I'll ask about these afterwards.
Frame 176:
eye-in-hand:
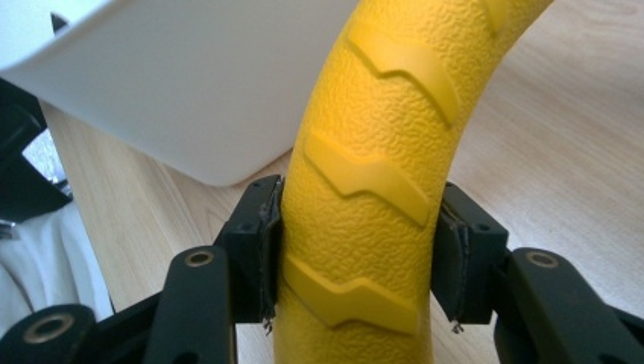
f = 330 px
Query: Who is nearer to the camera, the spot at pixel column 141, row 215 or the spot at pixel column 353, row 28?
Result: The spot at pixel column 353, row 28.
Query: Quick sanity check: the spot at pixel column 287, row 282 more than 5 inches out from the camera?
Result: Nope.
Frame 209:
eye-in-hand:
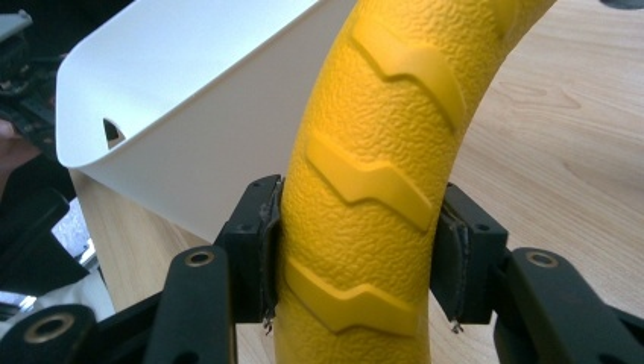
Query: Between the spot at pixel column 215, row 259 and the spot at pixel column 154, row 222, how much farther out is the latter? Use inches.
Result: 11.3 inches.
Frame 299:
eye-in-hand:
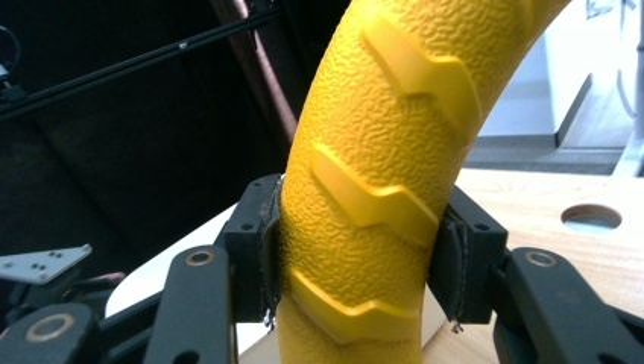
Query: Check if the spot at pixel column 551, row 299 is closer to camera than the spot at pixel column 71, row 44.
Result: Yep.
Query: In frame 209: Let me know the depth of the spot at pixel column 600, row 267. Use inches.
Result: 7.4 inches.
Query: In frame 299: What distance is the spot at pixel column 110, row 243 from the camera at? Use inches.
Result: 46.0 inches.
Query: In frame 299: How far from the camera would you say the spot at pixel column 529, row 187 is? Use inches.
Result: 16.8 inches.
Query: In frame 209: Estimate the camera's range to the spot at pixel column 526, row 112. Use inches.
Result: 10.0 inches.
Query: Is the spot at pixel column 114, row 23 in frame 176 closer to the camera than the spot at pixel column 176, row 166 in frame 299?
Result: Yep.
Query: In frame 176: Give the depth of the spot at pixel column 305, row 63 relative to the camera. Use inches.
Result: 6.9 inches.
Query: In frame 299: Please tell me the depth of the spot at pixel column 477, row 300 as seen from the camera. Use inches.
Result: 2.8 inches.
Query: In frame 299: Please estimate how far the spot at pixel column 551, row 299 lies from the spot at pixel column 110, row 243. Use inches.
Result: 54.4 inches.
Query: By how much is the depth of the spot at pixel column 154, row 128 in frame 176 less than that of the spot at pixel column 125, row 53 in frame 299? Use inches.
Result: 38.5 inches.
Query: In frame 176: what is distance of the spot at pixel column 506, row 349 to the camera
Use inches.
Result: 2.5 inches.
